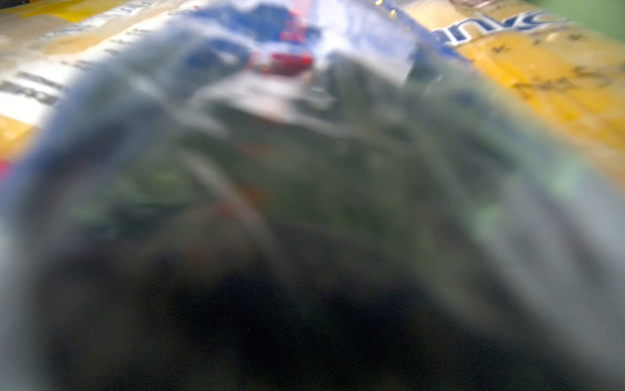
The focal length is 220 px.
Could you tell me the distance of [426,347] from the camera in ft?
0.265

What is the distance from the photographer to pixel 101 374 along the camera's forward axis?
0.273 ft

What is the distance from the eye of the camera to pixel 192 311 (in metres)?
0.098

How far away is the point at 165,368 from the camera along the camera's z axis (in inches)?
3.15

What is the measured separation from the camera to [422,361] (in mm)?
83

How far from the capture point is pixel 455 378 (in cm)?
6.7

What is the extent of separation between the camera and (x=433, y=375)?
80 millimetres

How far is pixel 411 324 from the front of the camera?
10.5 centimetres
